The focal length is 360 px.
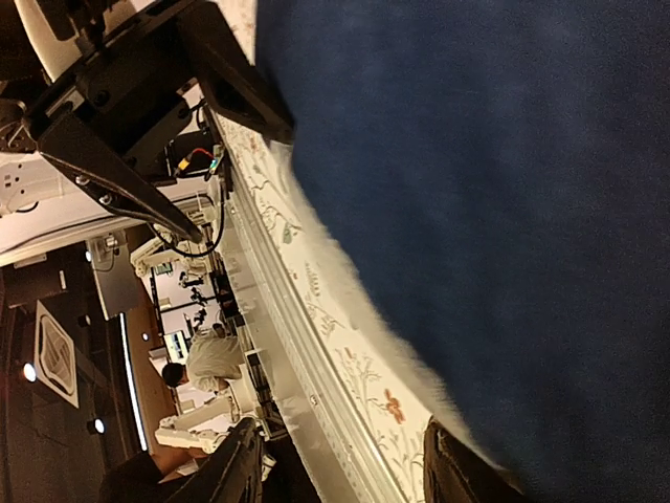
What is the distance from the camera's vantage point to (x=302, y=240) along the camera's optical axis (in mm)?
233

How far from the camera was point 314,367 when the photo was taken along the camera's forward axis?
297 mm

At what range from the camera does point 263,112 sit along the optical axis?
14.0 cm

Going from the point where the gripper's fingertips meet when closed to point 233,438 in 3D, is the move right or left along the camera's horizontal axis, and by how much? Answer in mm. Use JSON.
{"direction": "left", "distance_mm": 27}

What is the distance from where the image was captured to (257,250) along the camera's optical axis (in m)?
0.40

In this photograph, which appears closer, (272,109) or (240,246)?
(272,109)

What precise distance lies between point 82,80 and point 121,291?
1.09 meters

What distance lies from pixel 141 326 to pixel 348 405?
499.1 centimetres

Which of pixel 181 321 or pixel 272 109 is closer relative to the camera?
pixel 272 109

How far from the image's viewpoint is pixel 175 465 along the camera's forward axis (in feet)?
3.00

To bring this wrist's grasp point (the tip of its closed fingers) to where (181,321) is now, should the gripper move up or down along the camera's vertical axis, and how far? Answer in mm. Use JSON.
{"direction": "down", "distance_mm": 743}

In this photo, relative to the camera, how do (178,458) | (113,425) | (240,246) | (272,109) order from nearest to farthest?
(272,109), (240,246), (178,458), (113,425)

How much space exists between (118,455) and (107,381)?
1042mm

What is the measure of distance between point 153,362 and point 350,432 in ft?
13.05

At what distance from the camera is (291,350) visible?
34.9 centimetres

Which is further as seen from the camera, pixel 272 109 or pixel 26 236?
pixel 26 236

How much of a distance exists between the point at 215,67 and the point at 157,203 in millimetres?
67

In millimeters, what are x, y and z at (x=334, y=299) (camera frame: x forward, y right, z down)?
(206, -1, 29)

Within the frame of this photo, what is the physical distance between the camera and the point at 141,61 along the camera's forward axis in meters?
0.13

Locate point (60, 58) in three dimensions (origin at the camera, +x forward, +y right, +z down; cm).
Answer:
(12.6, -14.2, -9.8)

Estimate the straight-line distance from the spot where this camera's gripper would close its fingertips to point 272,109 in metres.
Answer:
0.12

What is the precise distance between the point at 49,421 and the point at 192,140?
158.99 inches

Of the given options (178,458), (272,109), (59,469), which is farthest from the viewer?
(59,469)

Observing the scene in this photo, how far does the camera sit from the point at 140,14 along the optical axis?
4.97 inches

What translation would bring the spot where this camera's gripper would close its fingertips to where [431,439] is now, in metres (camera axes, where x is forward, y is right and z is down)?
(-0.010, 0.024, -0.002)

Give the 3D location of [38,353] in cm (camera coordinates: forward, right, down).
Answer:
(274.4, -315.7, 110.1)

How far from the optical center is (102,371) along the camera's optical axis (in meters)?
4.10
